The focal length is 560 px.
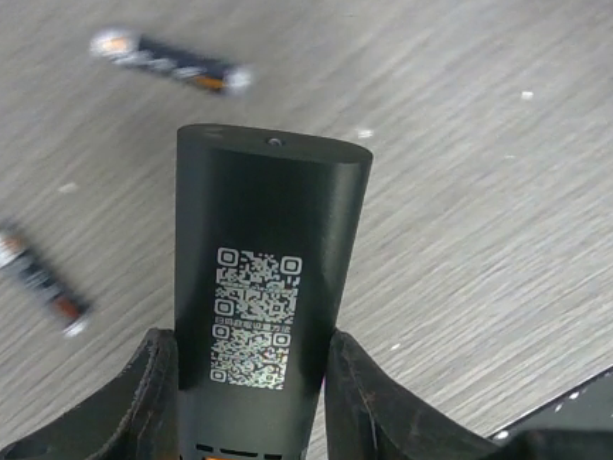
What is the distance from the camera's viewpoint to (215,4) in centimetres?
16.1

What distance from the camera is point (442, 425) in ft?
0.268

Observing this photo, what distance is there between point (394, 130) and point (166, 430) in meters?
0.117

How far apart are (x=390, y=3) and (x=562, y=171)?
0.252 feet

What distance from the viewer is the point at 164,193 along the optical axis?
0.178 metres

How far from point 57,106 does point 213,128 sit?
0.232 feet

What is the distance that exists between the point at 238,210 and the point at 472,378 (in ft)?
0.442

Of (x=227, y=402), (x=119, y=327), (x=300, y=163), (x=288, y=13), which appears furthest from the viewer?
(x=119, y=327)

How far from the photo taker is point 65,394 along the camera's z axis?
200mm

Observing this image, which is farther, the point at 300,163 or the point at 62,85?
the point at 62,85

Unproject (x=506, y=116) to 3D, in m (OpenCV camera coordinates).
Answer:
(0.061, -0.034, 0.178)

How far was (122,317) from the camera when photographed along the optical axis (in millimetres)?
192

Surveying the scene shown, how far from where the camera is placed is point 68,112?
0.550 feet

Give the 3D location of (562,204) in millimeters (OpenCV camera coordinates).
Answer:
(84, -8, 189)

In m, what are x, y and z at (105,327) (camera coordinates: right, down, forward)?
(-0.072, 0.035, 0.192)

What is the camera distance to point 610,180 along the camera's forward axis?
0.613 feet

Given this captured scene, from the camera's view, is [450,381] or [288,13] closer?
[288,13]

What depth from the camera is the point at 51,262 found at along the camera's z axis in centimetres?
18.3

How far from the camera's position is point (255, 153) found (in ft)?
0.366

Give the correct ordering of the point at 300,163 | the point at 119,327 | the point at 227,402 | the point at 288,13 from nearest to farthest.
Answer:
1. the point at 300,163
2. the point at 227,402
3. the point at 288,13
4. the point at 119,327

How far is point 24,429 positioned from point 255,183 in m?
0.161

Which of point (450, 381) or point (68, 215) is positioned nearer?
point (68, 215)

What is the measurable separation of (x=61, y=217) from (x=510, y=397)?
17.6 cm
